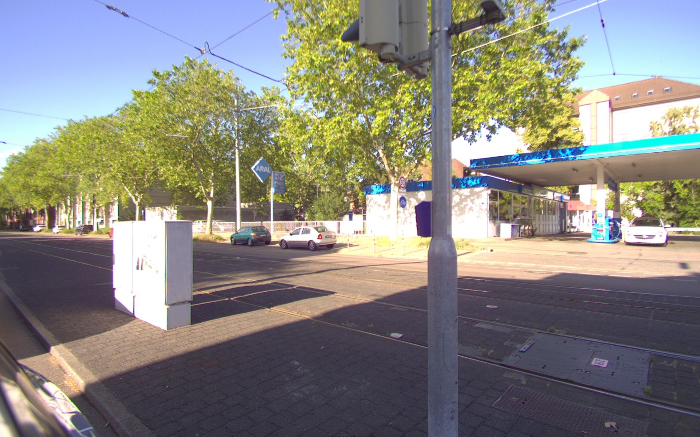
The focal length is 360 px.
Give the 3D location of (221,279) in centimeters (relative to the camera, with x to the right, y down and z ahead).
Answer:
(-307, 152, 909)

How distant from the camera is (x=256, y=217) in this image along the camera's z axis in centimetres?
5394

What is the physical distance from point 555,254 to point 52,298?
1734 cm

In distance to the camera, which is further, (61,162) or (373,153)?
(61,162)

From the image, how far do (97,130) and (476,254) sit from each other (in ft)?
143

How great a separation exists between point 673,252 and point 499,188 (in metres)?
10.1

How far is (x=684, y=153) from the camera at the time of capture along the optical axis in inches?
715

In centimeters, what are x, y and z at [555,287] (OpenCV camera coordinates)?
(434, 140, 748)

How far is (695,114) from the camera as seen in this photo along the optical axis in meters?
41.8

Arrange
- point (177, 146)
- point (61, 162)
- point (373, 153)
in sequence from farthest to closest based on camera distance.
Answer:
point (61, 162) → point (177, 146) → point (373, 153)

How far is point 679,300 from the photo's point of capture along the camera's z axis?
20.3 feet

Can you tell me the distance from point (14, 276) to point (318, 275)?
878 centimetres

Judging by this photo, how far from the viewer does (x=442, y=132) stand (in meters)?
1.84

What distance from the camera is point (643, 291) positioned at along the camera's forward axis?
23.4 feet

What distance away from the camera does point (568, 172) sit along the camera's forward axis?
82.5 ft

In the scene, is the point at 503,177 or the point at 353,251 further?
the point at 503,177

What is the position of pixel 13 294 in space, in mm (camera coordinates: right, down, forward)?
(-6927, 1568, 7602)

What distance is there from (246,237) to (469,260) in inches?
640

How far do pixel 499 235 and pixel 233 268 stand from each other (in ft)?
62.5

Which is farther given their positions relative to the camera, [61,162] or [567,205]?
[61,162]

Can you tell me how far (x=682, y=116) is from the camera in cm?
4184

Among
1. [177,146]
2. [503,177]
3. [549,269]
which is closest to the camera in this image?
[549,269]

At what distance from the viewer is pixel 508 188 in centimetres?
2551
